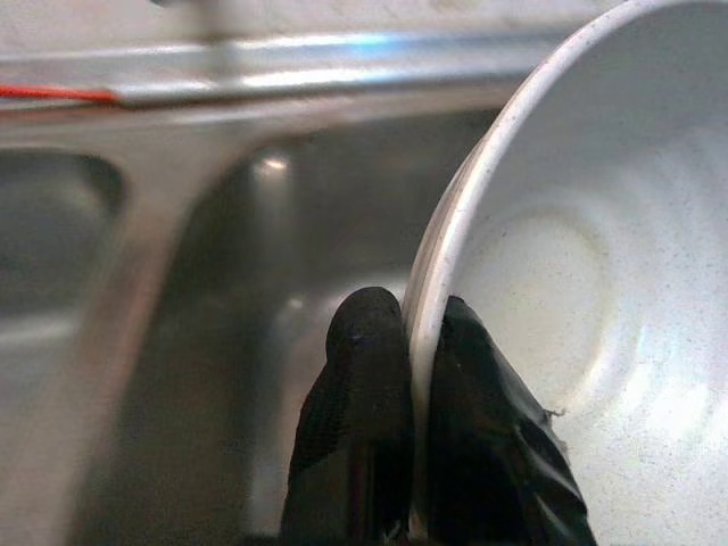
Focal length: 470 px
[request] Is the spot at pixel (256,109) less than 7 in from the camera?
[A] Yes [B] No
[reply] [B] No
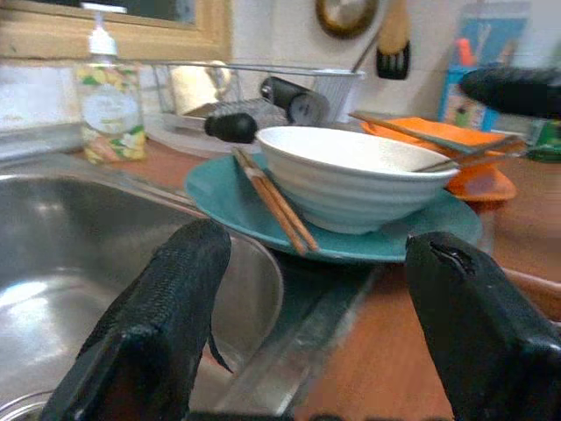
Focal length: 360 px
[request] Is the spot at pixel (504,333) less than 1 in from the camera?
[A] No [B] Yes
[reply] [A] No
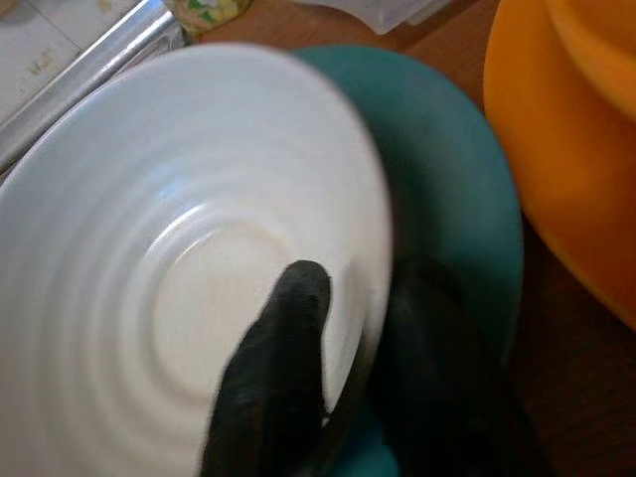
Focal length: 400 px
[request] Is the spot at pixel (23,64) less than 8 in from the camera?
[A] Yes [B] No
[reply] [B] No
